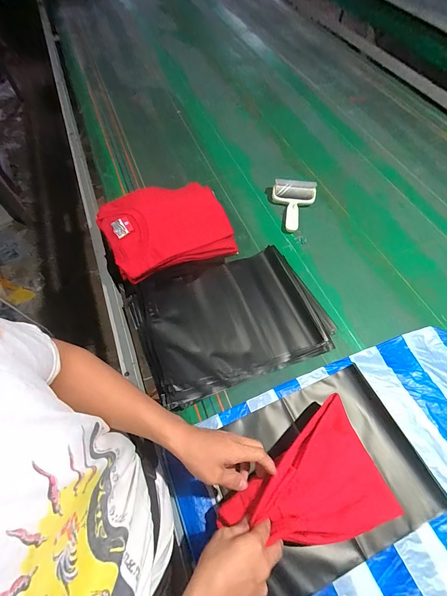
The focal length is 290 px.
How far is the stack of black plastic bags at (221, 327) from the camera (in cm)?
63.3
